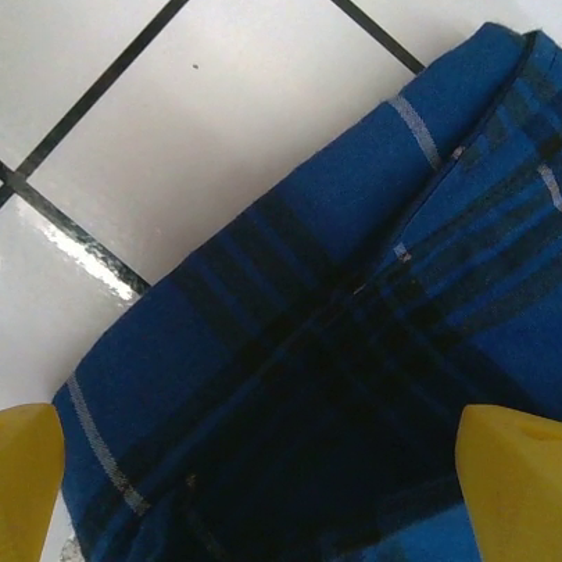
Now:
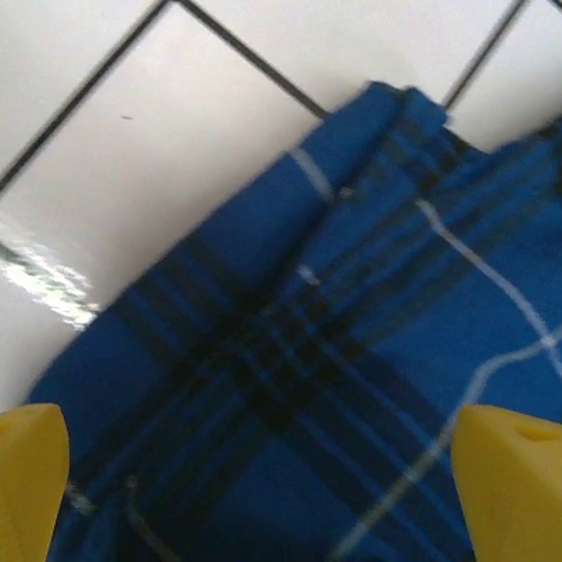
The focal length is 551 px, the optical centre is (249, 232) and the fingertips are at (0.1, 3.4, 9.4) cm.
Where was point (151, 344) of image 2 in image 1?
[218, 321]
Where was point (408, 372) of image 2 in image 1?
[514, 369]
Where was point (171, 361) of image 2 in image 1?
[240, 341]
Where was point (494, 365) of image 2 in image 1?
out of view
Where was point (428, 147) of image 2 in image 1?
[554, 104]
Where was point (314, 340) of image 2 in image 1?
[402, 327]
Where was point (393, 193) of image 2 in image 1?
[510, 156]
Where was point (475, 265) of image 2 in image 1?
out of view
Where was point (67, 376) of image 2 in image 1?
[119, 357]
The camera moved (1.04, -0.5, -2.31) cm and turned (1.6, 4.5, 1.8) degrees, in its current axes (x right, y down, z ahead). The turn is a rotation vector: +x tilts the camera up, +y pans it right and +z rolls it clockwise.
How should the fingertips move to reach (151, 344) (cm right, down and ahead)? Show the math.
Match in image 1: (218, 321)
Lens distortion: small
Corrected for the turn = (218, 321) rotated by (-1.6, -4.5, -1.8) degrees = (177, 339)
Shift in x = 177 − 151 = 26 px
Pixels from centre = 177 − 249 = -72 px
Depth = (focal length × move right − pixels from centre × move ahead) ÷ shift = (551 × 1.04 − (-72) × (-2.31)) ÷ 26 = (573.04 − 166.32) ÷ 26 = 406.72 ÷ 26 = 15.6 cm
Right of the camera = (x − centre x) × depth ÷ focal length = (151 − 249) × 15.6 ÷ 551 = -2.8 cm
Down from the camera = (y − centre y) × depth ÷ focal length = (344 − 232) × 15.6 ÷ 551 = 3.2 cm
From the fingertips = (right, down, depth) − fingertips = (-2.8, 3.2, 15.6) − (0.1, 3.4, 9.4) = (-2.9, -0.2, 6.2) cm
Between the fingers? no
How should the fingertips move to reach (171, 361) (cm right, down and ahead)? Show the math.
Match in image 1: (240, 341)
Lens distortion: small
Corrected for the turn = (240, 341) rotated by (-1.6, -4.5, -1.8) degrees = (200, 358)
Shift in x = 200 − 171 = 29 px
Pixels from centre = 200 − 249 = -49 px
Depth = (focal length × move right − pixels from centre × move ahead) ÷ shift = (551 × 1.04 − (-49) × (-2.31)) ÷ 29 = (573.04 − 113.19) ÷ 29 = 459.85 ÷ 29 = 15.9 cm
Right of the camera = (x − centre x) × depth ÷ focal length = (171 − 249) × 15.9 ÷ 551 = -2.3 cm
Down from the camera = (y − centre y) × depth ÷ focal length = (361 − 232) × 15.9 ÷ 551 = 3.7 cm
From the fingertips = (right, down, depth) − fingertips = (-2.3, 3.7, 15.9) − (0.1, 3.4, 9.4) = (-2.4, 0.3, 6.5) cm
Between the fingers? no
